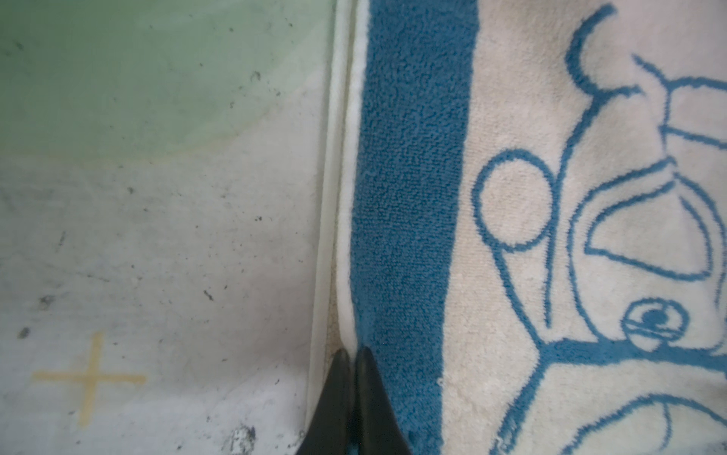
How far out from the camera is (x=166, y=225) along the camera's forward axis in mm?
95

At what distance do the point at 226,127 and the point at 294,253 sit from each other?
0.052 m

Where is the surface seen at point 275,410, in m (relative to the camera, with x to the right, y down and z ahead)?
(-0.033, 0.075, 0.107)

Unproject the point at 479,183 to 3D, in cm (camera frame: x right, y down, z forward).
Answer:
(5.2, -1.4, 10.6)

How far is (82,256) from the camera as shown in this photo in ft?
0.294

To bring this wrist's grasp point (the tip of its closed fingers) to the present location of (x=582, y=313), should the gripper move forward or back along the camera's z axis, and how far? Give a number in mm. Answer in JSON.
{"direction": "forward", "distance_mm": 24}

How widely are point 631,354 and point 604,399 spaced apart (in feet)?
0.080

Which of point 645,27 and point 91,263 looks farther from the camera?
point 645,27

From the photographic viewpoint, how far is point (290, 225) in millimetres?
104

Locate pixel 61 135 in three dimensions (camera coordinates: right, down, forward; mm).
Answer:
(-99, -26, 86)

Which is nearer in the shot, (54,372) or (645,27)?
(54,372)

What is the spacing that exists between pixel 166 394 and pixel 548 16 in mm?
204

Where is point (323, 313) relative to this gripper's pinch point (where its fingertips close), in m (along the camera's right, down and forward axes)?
(-0.012, -0.013, 0.015)

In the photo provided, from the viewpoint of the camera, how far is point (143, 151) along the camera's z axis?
0.092m

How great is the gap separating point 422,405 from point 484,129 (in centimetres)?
11.2

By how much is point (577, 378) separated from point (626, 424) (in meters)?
0.038

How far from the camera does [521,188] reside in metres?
0.109

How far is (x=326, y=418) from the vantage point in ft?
0.210

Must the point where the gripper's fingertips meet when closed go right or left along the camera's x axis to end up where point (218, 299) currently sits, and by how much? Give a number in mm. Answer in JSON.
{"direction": "left", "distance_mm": 52}

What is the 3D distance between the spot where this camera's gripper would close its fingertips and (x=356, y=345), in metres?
0.011

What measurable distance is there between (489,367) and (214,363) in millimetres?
115

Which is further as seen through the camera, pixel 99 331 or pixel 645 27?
pixel 645 27

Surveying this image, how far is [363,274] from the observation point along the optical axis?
10.8 cm

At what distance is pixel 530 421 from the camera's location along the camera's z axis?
117 mm

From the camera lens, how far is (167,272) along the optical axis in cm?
9.6
